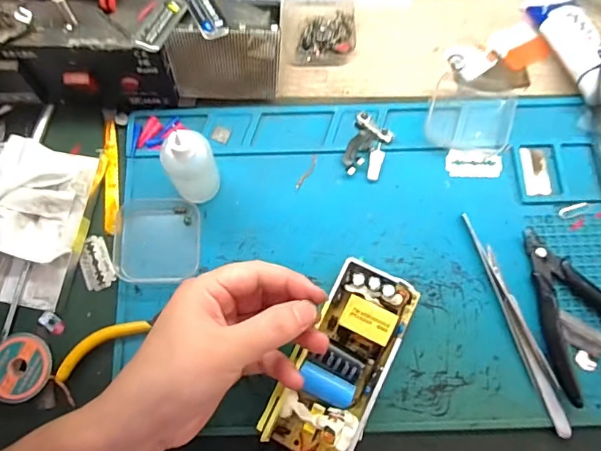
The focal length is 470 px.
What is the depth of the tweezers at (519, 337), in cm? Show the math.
Edge pixels: (464, 213), (570, 436)
Real size across the view ≈ 17.8 cm
Size in pixels = √((570 − 464)² + (436 − 213)²) = 247 px
Depth = focal length × real size / size in pixels = 470 × 17.8 / 247 = 33.9 cm
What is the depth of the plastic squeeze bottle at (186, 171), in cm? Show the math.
Edge pixels: (190, 129), (190, 203)
Real size across the view ≈ 5.2 cm
Size in pixels = 203 − 129 = 74 px
Depth = focal length × real size / size in pixels = 470 × 5.2 / 74 = 33.0 cm
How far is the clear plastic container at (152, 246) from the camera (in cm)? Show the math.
Edge pixels: (114, 241), (200, 241)
Real size across the view ≈ 6.6 cm
Size in pixels = 200 − 114 = 86 px
Depth = focal length × real size / size in pixels = 470 × 6.6 / 86 = 36.1 cm
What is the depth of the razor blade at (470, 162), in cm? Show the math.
Edge pixels: (444, 163), (502, 164)
Real size across the view ≈ 4.6 cm
Size in pixels = √((502 − 444)² + (164 − 163)²) = 58 px
Depth = focal length × real size / size in pixels = 470 × 4.6 / 58 = 37.3 cm
